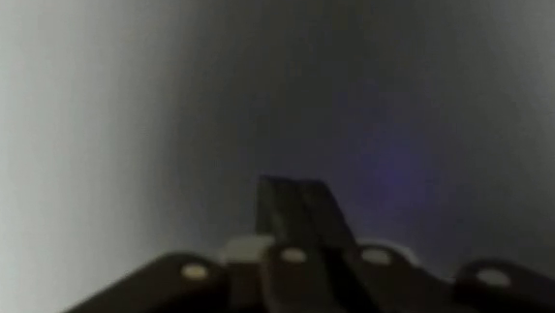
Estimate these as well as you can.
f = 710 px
Question: How much distance separates the camera from the point at (476, 269) (millimetres)?
Answer: 132 millimeters

Question: Give the depth of the point at (212, 288) relative to the camera. [millimetres]
Answer: 121 millimeters

Question: From where this photo was taken, how far away is the point at (413, 271) (millimetres)?
Answer: 132 millimeters

Question: From this vantage point, how far off is the point at (313, 251) (millimetres)?
Answer: 137 millimeters

